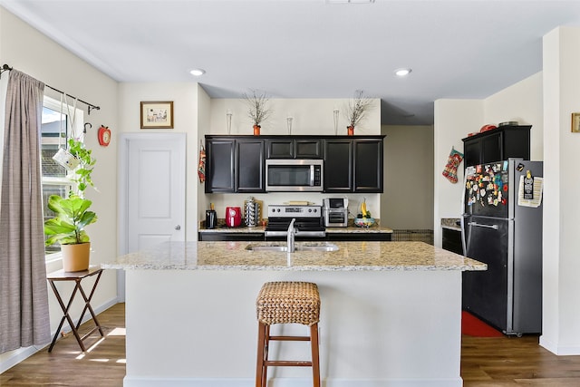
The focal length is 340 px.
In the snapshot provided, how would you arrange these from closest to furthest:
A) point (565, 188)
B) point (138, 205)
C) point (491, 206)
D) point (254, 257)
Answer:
1. point (254, 257)
2. point (565, 188)
3. point (491, 206)
4. point (138, 205)

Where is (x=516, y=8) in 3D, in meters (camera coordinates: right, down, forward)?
(1.52, -1.24, 2.29)

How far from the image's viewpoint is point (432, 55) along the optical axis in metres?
3.04

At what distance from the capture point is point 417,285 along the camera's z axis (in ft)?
7.00

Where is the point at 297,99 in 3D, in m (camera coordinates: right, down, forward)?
(0.10, -1.24, 4.49)

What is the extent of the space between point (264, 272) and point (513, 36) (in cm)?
264

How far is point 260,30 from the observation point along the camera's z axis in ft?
8.54

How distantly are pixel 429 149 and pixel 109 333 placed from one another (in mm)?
5311

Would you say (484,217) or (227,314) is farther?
(484,217)

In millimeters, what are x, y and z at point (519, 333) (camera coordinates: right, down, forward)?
(2034, 1244, 3010)

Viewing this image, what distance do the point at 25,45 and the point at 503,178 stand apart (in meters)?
4.06

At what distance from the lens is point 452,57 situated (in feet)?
10.1

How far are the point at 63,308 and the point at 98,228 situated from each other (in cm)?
101

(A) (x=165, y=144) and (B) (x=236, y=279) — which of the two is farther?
(A) (x=165, y=144)

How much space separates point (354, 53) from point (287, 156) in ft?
5.21

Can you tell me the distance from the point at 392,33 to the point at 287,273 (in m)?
1.98

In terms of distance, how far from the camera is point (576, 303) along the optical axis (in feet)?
8.73

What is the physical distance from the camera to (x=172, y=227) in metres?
3.93

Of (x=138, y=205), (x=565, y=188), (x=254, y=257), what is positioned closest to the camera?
(x=254, y=257)

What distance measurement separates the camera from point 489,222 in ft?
10.6

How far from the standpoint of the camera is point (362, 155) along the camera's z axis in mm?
4273

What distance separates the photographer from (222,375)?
7.02 ft
